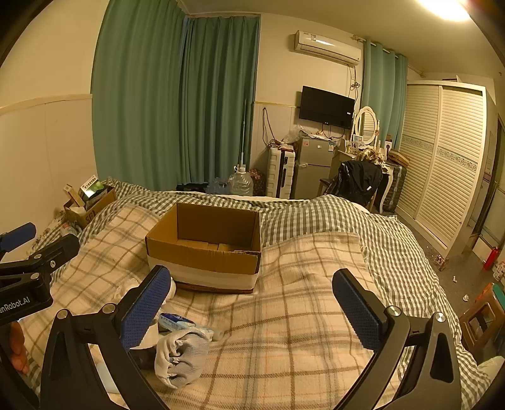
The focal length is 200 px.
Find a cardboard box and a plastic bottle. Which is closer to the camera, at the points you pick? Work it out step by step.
Cardboard box: at (216, 256), depth ≈ 32.9 cm
Plastic bottle: at (240, 181), depth ≈ 190.4 cm
Comparison: 32.9 < 190.4
Answer: cardboard box
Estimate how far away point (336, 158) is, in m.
2.19
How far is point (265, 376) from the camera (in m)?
0.16
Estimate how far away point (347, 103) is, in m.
2.02
